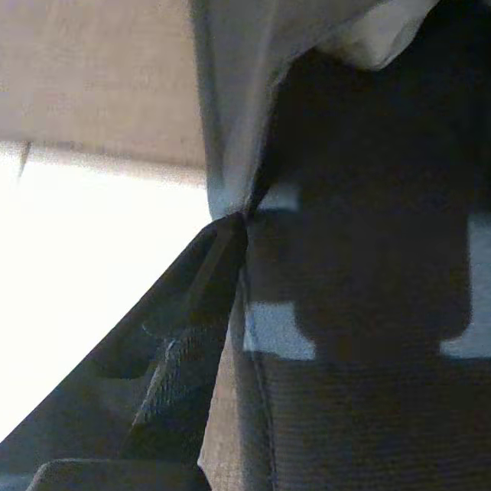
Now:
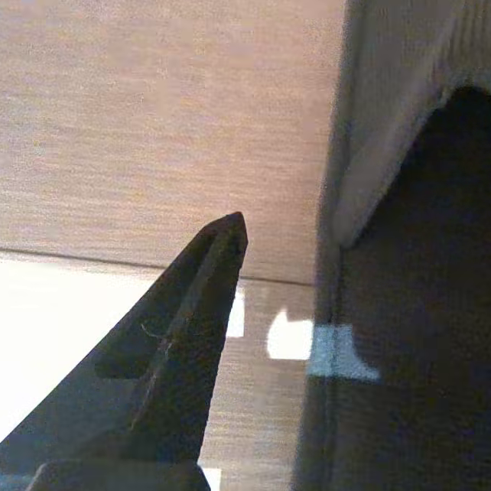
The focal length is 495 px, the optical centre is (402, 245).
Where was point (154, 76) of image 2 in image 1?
out of view
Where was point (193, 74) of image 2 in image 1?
out of view
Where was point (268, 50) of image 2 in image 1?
out of view
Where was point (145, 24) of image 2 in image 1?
out of view
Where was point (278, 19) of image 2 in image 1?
out of view
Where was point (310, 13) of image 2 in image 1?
out of view
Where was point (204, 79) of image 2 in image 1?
out of view
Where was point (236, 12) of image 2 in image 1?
out of view
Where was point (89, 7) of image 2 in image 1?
out of view
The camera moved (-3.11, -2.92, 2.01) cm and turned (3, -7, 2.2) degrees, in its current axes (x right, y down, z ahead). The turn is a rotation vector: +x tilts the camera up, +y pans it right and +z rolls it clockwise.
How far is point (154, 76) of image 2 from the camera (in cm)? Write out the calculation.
In image 1: out of view, so can't triangulate
Depth ≈ 16.6 cm
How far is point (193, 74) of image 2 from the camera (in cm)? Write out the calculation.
In image 1: out of view, so can't triangulate
Depth ≈ 16.7 cm
